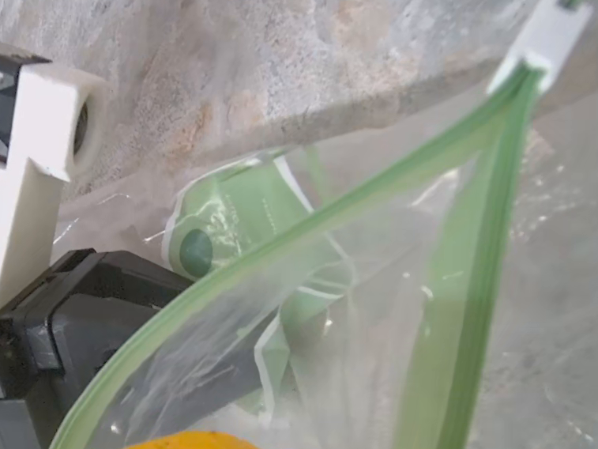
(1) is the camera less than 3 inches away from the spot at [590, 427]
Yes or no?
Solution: no
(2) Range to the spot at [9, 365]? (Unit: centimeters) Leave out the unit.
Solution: 16.7
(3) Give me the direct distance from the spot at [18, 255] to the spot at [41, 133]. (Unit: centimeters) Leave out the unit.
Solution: 4.3
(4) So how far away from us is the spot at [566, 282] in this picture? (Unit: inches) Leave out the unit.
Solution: 6.6
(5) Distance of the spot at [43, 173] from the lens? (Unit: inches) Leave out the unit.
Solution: 6.8
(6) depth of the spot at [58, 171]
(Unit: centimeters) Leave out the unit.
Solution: 16.7
